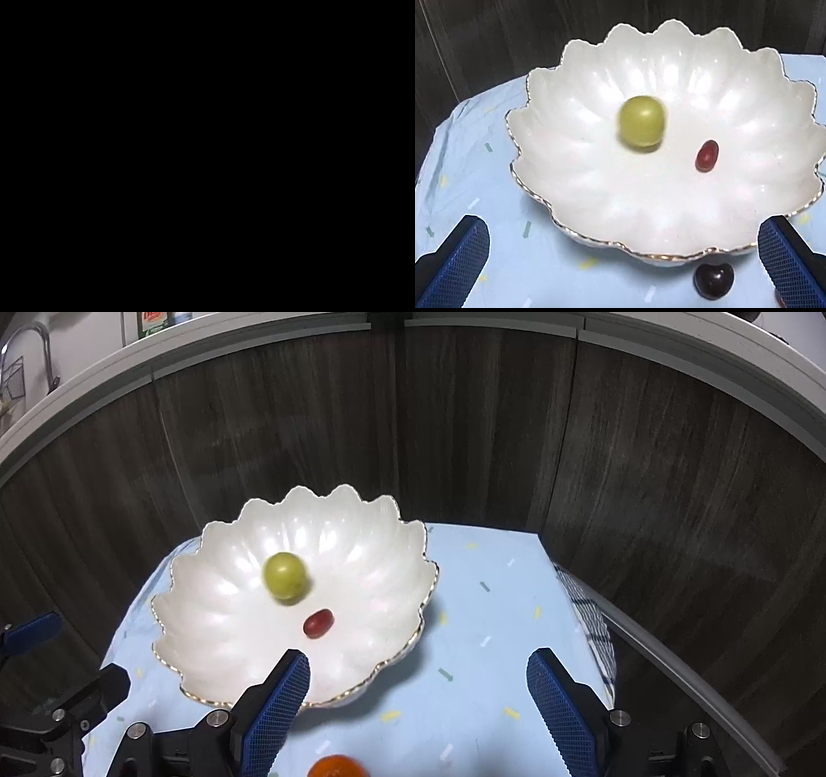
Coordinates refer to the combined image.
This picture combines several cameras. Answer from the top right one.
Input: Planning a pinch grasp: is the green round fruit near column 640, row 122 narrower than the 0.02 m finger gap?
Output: no
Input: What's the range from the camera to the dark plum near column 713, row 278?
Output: 0.217 m
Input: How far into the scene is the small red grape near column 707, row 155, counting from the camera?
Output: 0.299 m
